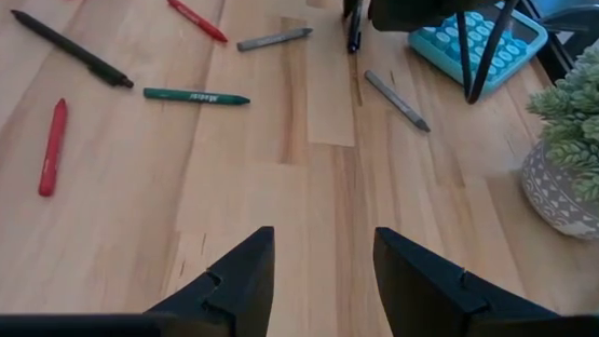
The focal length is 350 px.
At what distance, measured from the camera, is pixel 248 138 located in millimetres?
290

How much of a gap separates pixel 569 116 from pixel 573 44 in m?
0.29

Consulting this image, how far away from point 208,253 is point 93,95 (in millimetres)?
170

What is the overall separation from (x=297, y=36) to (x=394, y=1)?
4.86 inches

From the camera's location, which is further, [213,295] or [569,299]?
[569,299]

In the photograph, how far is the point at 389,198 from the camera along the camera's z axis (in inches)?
11.04

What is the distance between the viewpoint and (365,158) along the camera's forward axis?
299 mm

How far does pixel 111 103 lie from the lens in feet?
0.94

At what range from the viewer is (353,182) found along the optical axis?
0.930 ft

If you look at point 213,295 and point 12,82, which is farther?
point 12,82

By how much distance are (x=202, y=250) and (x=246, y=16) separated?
0.881 feet

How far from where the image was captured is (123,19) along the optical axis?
0.35m

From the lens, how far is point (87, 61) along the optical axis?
30.1cm

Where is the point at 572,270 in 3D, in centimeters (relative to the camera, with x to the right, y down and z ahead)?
(21.2, 7.9, 27.0)

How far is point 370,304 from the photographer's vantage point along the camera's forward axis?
0.750ft

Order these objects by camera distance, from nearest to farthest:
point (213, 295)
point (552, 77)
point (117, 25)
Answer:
1. point (213, 295)
2. point (117, 25)
3. point (552, 77)

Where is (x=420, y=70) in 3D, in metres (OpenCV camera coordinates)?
(0.131, -0.105, 0.384)

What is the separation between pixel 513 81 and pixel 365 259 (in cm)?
29.9

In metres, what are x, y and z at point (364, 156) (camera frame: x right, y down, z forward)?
(0.055, -0.010, 0.301)

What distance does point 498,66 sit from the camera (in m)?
0.37

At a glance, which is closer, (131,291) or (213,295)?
(213,295)

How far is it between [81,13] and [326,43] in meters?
0.24

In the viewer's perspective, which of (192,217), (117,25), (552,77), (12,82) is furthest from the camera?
(552,77)
